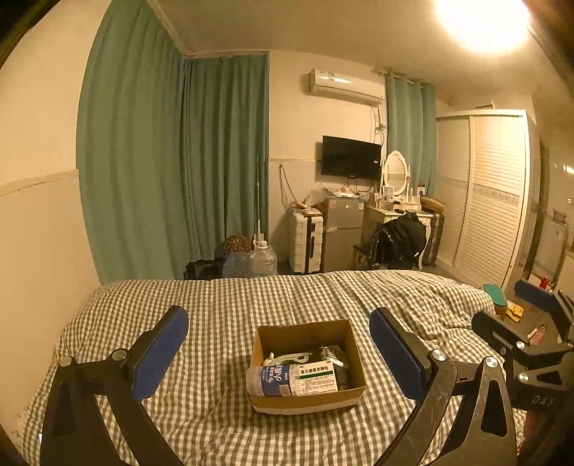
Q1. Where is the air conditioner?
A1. The air conditioner is on the wall above the TV.

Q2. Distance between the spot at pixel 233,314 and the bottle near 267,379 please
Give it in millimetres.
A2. 360 millimeters

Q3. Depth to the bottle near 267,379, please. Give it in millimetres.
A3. 331 millimeters

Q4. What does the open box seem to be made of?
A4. Cardboard

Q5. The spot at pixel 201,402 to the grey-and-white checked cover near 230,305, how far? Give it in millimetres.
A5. 354 millimeters

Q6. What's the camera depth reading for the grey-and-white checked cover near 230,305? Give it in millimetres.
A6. 707 millimeters

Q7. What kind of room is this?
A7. A bedroom

